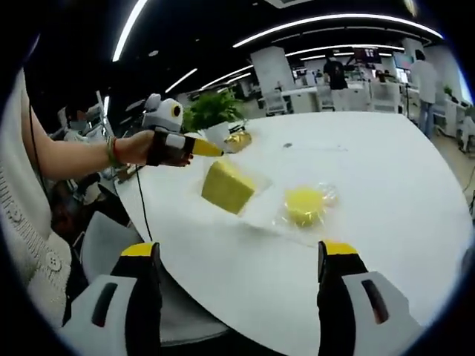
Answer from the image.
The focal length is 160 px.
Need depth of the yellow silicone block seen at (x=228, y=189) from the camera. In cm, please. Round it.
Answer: Approx. 27 centimeters.
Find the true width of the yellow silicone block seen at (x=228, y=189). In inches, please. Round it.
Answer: Approx. 3 inches.
